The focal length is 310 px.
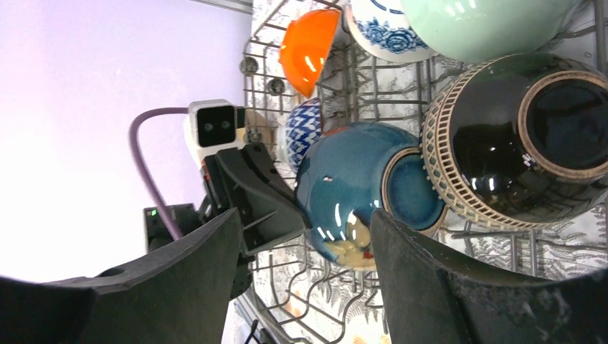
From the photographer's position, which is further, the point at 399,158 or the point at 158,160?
the point at 158,160

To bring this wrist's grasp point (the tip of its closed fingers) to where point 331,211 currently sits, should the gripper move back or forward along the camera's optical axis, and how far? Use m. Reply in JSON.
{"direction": "forward", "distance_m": 0.062}

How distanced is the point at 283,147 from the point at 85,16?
54.1 centimetres

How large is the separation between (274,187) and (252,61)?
0.321 m

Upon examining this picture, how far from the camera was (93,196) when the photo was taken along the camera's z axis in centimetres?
66.9

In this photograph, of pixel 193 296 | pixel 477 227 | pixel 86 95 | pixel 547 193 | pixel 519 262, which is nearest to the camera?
pixel 193 296

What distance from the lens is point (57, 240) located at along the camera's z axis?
0.650 m

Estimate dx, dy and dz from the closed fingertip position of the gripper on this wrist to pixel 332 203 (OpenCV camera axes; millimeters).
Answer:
(18, 1, 62)

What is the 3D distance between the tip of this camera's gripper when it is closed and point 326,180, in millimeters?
71

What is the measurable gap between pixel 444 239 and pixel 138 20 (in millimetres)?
723

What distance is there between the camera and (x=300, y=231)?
0.232 m

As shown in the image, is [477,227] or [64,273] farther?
[64,273]

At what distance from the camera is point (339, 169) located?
0.702ft

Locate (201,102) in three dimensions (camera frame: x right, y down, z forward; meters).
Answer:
(-0.104, -0.072, 0.304)

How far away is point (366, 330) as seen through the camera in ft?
1.323

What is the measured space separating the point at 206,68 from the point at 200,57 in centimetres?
2.7

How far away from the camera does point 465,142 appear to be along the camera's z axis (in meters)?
0.172

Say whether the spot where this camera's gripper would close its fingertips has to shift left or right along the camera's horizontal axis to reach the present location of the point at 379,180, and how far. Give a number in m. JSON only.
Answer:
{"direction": "right", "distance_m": 0.047}

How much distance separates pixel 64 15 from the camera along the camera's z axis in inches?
23.29

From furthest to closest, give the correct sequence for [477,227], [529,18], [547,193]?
[477,227]
[529,18]
[547,193]

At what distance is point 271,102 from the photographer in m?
0.546

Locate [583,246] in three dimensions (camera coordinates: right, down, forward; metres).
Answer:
(0.189, 0.049, 0.209)

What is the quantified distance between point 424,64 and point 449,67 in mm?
29

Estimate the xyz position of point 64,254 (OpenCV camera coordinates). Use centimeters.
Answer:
(-52.1, 17.1, 66.0)

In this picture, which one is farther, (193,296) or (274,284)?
(274,284)

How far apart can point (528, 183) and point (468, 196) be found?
1.20 inches

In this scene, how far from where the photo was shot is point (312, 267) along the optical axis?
51.4 cm
